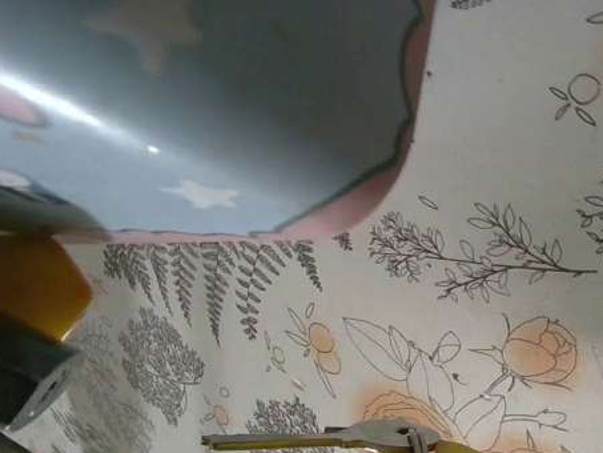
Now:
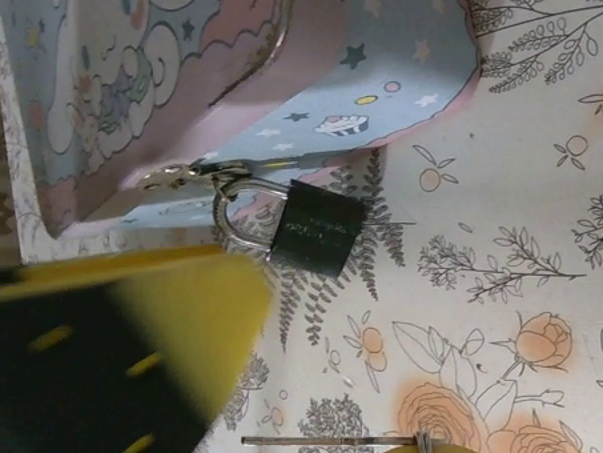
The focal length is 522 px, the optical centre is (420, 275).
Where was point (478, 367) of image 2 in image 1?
[455, 377]
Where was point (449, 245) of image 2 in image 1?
[408, 226]
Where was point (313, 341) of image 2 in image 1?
[250, 335]
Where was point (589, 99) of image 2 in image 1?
[602, 17]
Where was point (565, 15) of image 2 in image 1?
out of view
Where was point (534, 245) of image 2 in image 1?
[524, 229]
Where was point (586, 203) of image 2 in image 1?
[598, 173]
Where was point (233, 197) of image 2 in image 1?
moved
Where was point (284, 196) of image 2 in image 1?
moved
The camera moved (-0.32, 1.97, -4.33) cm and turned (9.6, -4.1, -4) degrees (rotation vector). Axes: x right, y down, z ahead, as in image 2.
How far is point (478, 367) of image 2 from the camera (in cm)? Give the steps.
Same point in image 1: (455, 377)
Lens distortion: small
Corrected for the turn = (455, 377) rotated by (-9.6, 4.1, 4) degrees = (485, 477)
Parallax in y = 477 - 367 = 110 px
Pixels from centre = 477 - 275 = 202 px
Depth = (focal length × move down - pixels from centre × move ahead) / parallax = (522 × 1.97 - 202 × (-4.33)) / 110 = (1028.34 - (-874.66)) / 110 = 1903 / 110 = 17.3 cm
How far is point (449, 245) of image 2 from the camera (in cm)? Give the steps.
Same point in image 1: (408, 226)
Lens distortion: small
Corrected for the turn = (408, 226) rotated by (-9.6, 4.1, 4) degrees = (446, 314)
Parallax in y = 314 - 245 = 69 px
Pixels from centre = 314 - 275 = 39 px
Depth = (focal length × move down - pixels from centre × move ahead) / parallax = (522 × 1.97 - 39 × (-4.33)) / 69 = (1028.34 - (-168.87)) / 69 = 1197.21 / 69 = 17.4 cm
